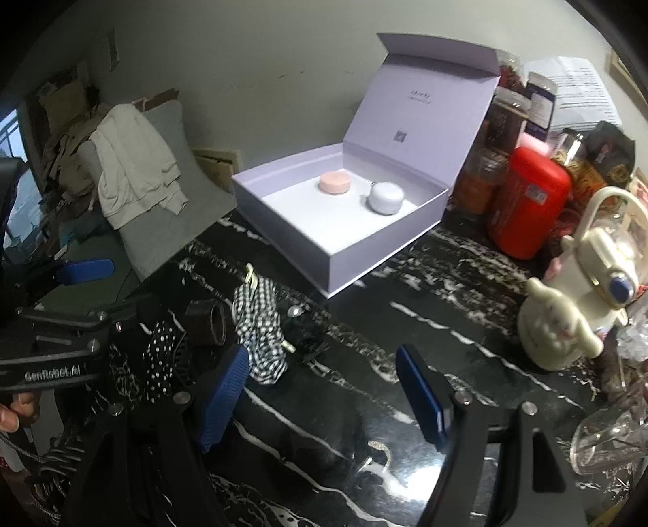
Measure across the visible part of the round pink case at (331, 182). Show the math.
Real size: about 5.4 cm
Edges: (318, 185), (351, 180)
Size in pixels = sqrt((351 - 318)^2 + (185 - 180)^2) = 33 px
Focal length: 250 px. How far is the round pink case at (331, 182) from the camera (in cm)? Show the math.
Distance from the camera = focal length * real size / size in pixels = 250 * 5.4 / 33 = 40.9 cm
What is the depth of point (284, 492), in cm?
13.6
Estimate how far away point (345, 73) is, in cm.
44.5
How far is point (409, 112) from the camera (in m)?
0.321
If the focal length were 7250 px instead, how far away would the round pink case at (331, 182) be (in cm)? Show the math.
Distance from the camera = focal length * real size / size in pixels = 7250 * 5.4 / 33 = 1186.4 cm
